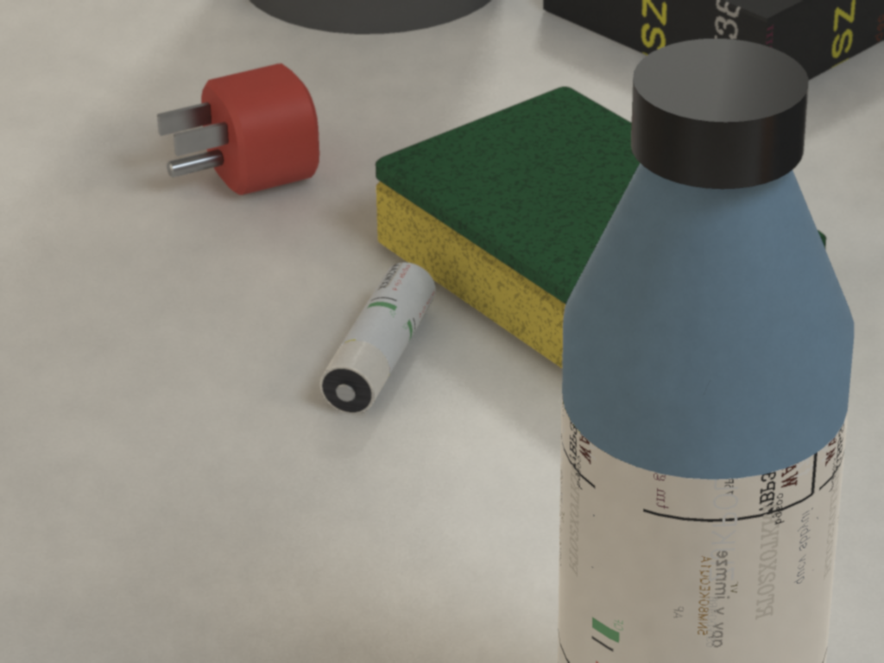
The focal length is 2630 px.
The 3D distance between the battery at <377, 338> and the bottle at <704, 382> comes to twenty-one centimetres.
Subtracting the depth of the bottle at <704, 382> from that of the charger at <248, 130> gives twenty-seven centimetres.
Checking the point at <94, 0> against the battery at <377, 338>, the one with less depth is the battery at <377, 338>.
Relative to the camera, the point at <594, 134> sits at a depth of seventy-one centimetres.
In this image, the depth of the point at <805, 32> is roughly seventy-eight centimetres.
